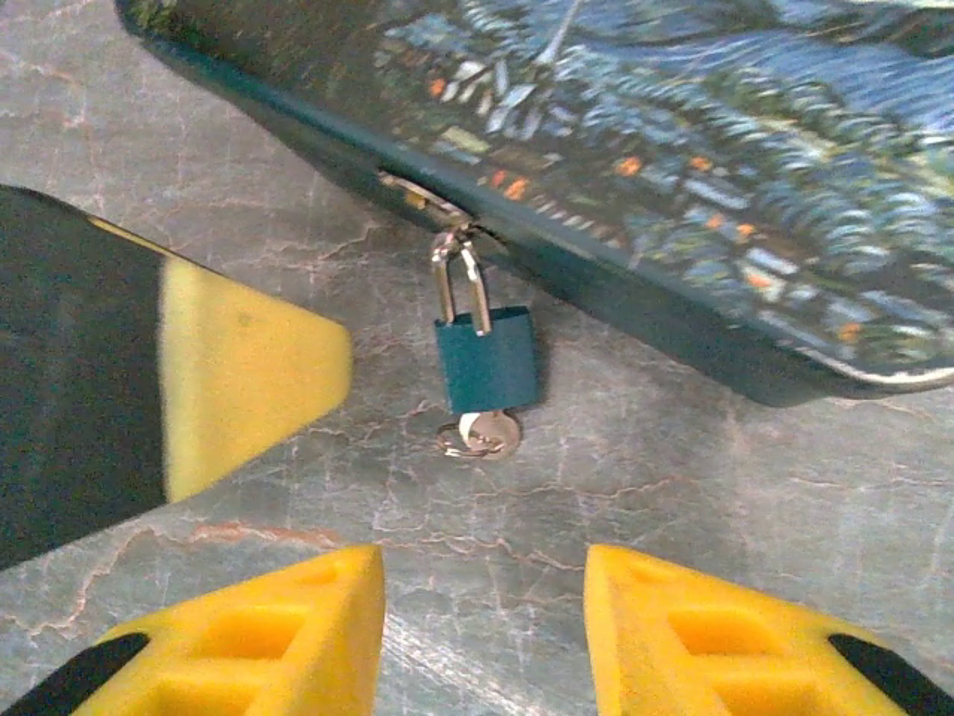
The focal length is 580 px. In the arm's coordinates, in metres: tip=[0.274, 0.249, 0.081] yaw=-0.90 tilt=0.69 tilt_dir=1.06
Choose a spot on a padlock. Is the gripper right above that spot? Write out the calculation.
Padlock: pixel (488, 360)
Where the gripper would land: (560, 525)
Error right in the image ≈ -0.014 m
Error up in the image ≈ 0.042 m
Image right, in the arm's axes = (cos(yaw), sin(yaw)) = (cos(-0.90), sin(-0.90)) = (0.622, -0.783)
Image up, in the arm's axes = (-sin(yaw), cos(yaw)) = (0.783, 0.622)
Move = error right × image right + error up × image up = -0.014 × (0.622, -0.783) + 0.042 × (0.783, 0.622) = (0.024, 0.037) m
Target = tip + move = (0.274, 0.249) + (0.024, 0.037) = (0.298, 0.286) m
Distance to move = √(0.024² + 0.037²) = 0.044 m
Lined up (within 0.02 m)? 0.044 ≥ 0.02, so no
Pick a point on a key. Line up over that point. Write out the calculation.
Key: pixel (488, 433)
Where the gripper would land: (560, 525)
Error right in the image ≈ -0.019 m
Error up in the image ≈ 0.024 m
Image right, in the arm's axes = (cos(yaw), sin(yaw)) = (cos(-0.90), sin(-0.90)) = (0.622, -0.783)
Image up, in the arm's axes = (-sin(yaw), cos(yaw)) = (0.783, 0.622)
Move = error right × image right + error up × image up = -0.019 × (0.622, -0.783) + 0.024 × (0.783, 0.622) = (0.007, 0.030) m
Target = tip + move = (0.274, 0.249) + (0.007, 0.030) = (0.281, 0.279) m
Distance to move = √(0.007² + 0.030²) = 0.031 m
Lined up already (within 0.02 m)? 0.031 ≥ 0.02, so no
